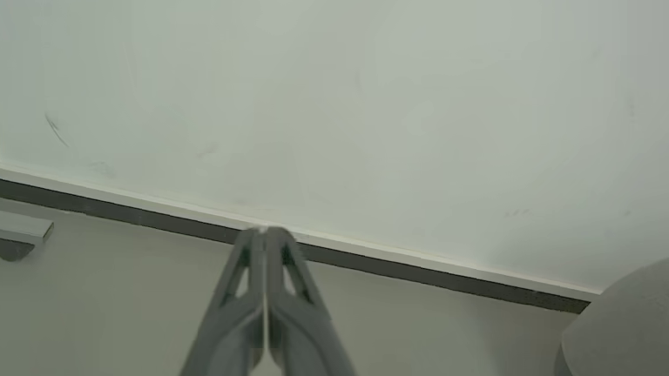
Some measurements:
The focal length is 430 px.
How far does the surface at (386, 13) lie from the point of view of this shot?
62.1 cm
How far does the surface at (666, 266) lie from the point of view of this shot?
62.5 cm
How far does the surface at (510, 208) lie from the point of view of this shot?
82.5 cm
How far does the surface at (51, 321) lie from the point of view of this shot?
54.2 cm
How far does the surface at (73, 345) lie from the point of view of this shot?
52.6 cm
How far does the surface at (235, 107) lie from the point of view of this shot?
66.4 cm
